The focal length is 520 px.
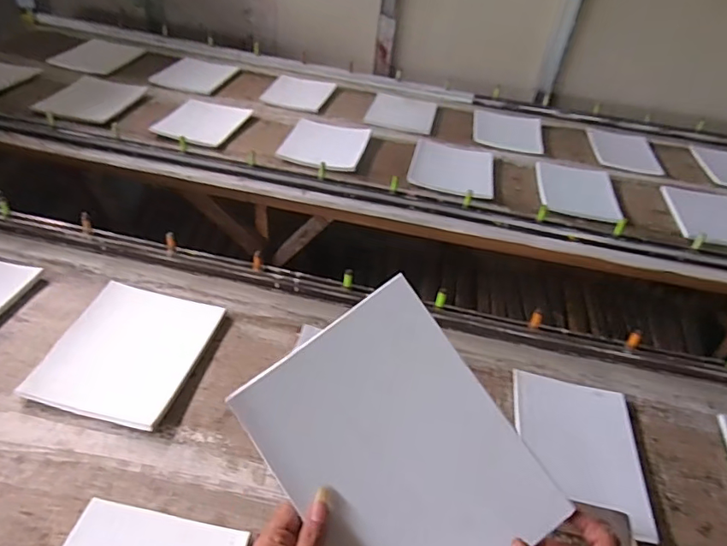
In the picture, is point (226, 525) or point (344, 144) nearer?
point (226, 525)

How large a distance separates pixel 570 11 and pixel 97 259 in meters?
1.677

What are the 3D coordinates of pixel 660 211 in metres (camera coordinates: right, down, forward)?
(0.782, -0.161, 1.370)

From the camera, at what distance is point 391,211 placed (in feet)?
4.263

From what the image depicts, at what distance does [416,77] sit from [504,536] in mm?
1865

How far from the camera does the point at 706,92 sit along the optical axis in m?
2.097

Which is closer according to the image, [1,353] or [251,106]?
[1,353]

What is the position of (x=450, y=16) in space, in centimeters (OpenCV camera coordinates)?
(31.4, -92.4, 188.8)

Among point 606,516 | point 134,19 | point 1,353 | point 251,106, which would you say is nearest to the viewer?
point 606,516

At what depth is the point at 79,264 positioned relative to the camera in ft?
3.352

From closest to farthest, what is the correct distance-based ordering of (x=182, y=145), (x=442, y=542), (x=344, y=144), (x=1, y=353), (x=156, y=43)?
(x=442, y=542), (x=1, y=353), (x=182, y=145), (x=344, y=144), (x=156, y=43)

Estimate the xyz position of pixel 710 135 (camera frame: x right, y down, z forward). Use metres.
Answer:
(1.127, -0.446, 1.692)

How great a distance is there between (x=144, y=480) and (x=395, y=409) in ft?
1.396

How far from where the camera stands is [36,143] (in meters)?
1.292

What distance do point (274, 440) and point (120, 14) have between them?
210.7cm

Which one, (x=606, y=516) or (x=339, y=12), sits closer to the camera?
(x=606, y=516)

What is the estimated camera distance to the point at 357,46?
202.9 cm

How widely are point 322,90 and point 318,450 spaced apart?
4.621ft

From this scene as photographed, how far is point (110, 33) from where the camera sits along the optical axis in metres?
1.850

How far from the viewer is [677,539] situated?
0.733 m

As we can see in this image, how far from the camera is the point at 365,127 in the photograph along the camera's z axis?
5.088 feet

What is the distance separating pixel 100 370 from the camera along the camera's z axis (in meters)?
0.840

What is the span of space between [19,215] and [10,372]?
393mm
